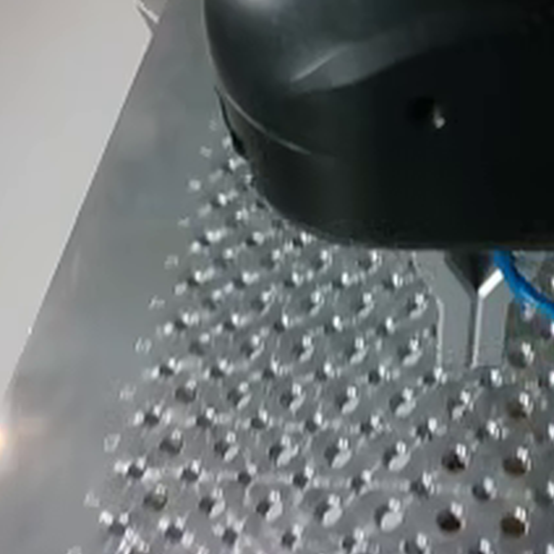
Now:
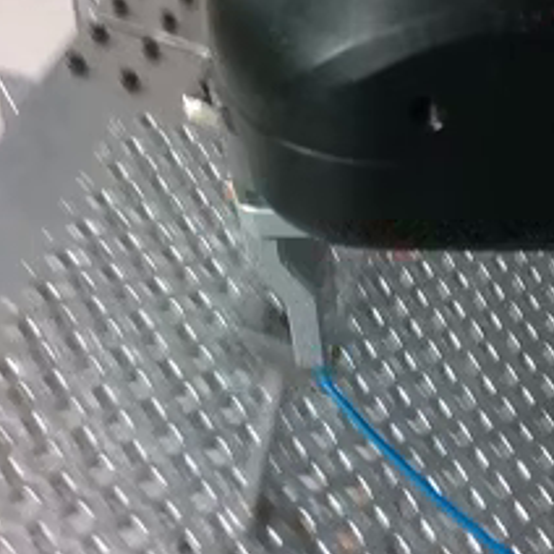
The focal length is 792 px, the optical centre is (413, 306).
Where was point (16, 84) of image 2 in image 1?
[156, 2]
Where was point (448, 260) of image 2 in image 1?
out of view
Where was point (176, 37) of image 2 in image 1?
out of view
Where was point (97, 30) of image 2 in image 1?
out of view
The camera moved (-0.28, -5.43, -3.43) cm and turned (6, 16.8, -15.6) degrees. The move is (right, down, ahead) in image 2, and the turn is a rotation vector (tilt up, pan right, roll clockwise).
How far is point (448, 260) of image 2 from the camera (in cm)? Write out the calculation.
In image 1: out of view, so can't triangulate
Estimated depth ~ 42.5 cm
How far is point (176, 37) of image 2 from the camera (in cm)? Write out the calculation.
In image 1: out of view, so can't triangulate
Estimated depth ~ 47.1 cm
